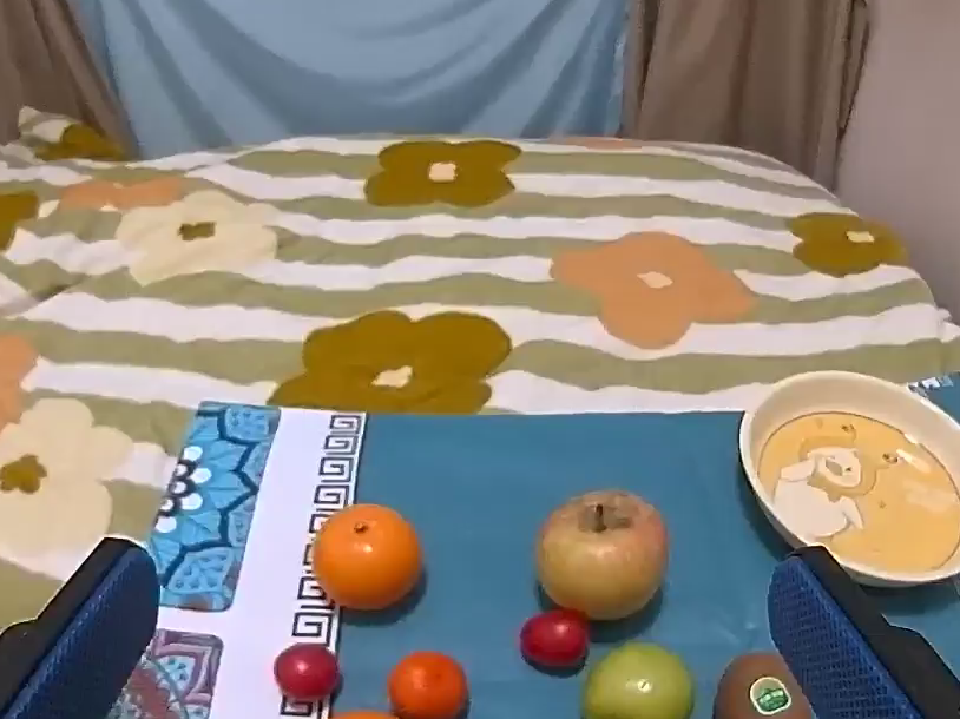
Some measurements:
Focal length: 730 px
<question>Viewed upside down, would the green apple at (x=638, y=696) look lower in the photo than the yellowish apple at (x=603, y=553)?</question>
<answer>No.</answer>
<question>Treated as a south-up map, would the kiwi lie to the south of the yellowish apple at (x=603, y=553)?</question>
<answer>No.</answer>
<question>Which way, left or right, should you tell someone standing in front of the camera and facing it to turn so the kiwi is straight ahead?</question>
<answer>Left.</answer>
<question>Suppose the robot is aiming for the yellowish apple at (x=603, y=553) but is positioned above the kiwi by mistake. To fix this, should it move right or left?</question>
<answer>Left.</answer>
